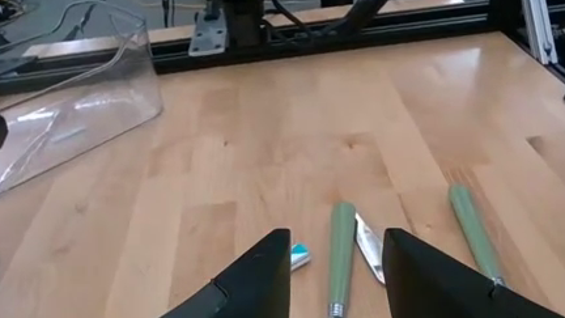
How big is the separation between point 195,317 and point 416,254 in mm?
48

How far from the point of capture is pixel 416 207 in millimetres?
344

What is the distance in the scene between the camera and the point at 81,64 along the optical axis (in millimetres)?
623

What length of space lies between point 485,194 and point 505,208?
21mm

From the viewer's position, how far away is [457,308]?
0.068m

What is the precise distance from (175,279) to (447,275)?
10.86 inches

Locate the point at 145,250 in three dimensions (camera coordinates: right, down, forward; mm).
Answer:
(-111, 75, 346)

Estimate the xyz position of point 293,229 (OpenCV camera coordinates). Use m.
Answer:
(0.009, 0.058, 0.344)

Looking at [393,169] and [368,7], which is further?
[368,7]

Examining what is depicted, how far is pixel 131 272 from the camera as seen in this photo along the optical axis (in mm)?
329

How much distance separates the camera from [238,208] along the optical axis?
0.371 meters

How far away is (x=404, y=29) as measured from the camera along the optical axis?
0.587m

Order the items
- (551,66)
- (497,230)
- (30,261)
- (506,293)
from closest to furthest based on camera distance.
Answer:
(506,293)
(497,230)
(30,261)
(551,66)

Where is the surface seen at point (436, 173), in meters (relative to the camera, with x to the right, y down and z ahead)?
(0.138, 0.013, 0.375)

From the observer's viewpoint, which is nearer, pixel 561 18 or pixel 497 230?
pixel 497 230

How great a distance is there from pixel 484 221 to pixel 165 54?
1.573 ft

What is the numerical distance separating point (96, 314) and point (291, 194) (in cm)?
17.9

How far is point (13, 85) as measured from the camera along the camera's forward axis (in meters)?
0.603

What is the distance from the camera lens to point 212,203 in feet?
1.251

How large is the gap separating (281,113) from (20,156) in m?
0.284

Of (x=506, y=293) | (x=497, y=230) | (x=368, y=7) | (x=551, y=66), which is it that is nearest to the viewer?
(x=506, y=293)

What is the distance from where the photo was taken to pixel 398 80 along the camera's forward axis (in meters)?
0.515
